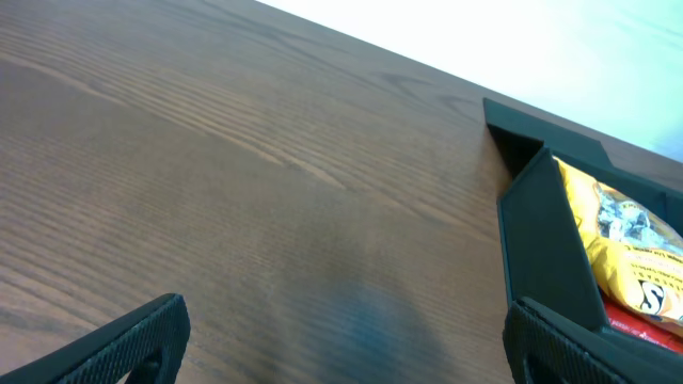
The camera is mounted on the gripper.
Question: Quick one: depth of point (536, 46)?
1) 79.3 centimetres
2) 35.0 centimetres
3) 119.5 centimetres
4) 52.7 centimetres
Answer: 4

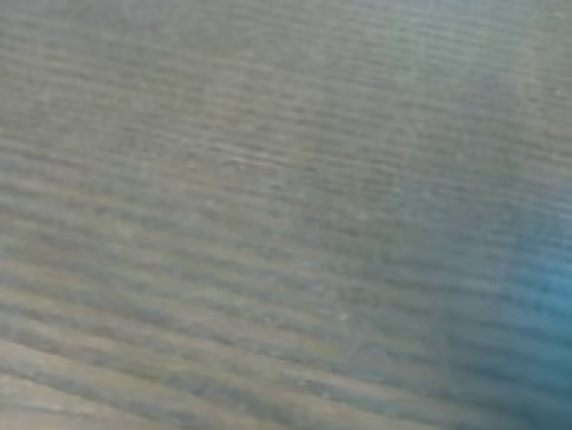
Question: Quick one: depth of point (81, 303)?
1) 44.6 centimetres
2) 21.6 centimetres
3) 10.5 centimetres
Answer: 2

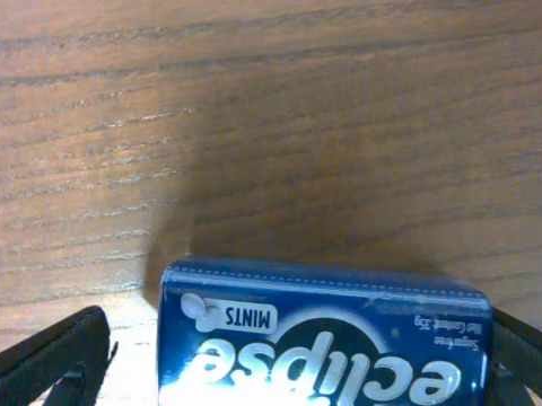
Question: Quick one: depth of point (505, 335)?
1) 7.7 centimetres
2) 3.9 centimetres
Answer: 1

